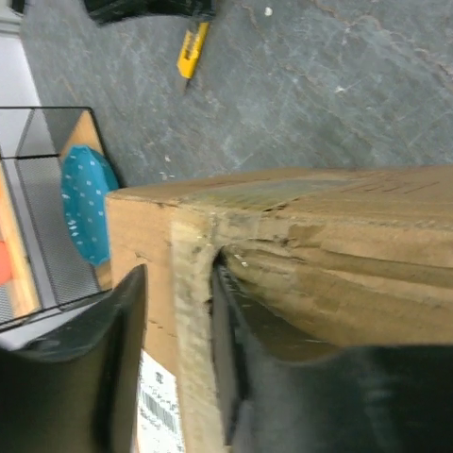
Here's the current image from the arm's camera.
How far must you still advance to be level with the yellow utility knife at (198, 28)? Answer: 12.2 in
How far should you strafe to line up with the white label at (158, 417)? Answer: 0.5 in left
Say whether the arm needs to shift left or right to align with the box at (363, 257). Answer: right
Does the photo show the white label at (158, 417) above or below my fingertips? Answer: below
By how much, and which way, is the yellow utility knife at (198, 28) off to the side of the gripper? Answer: 0.7 in right
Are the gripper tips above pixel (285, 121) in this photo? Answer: no
